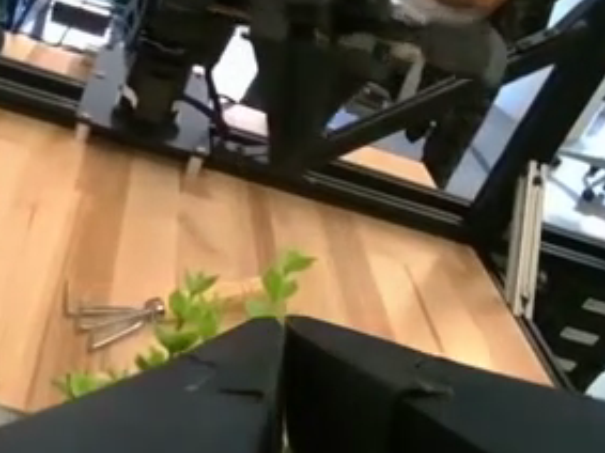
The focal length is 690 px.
Pixel (227, 22) appears at a camera distance of 61.2 cm.
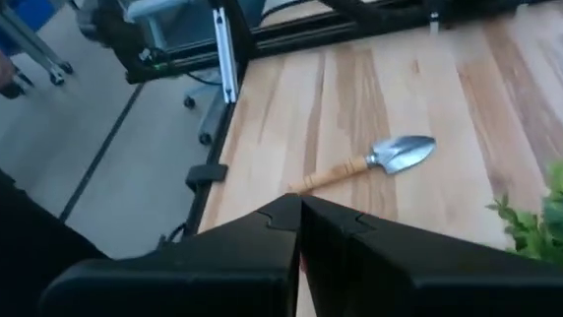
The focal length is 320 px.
Pixel (200, 97) appears at a camera distance of 205.8 cm.
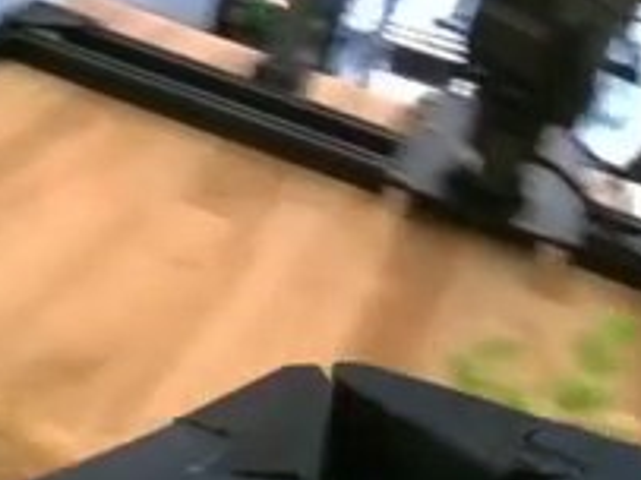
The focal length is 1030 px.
Pixel (80, 415) appears at a camera distance of 44.1 cm.
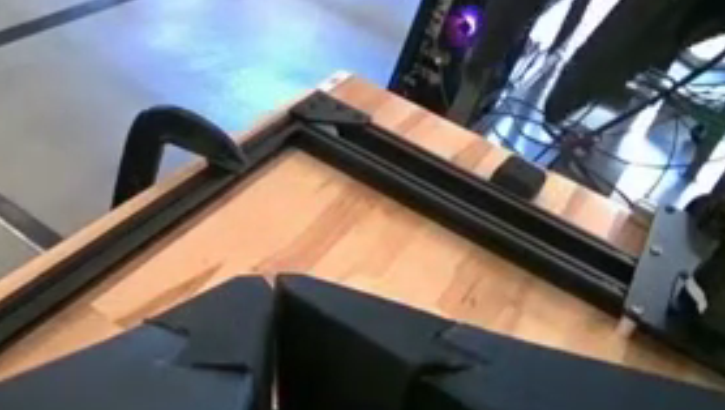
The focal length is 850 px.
Pixel (262, 210) appears at a camera distance of 68.0 cm.
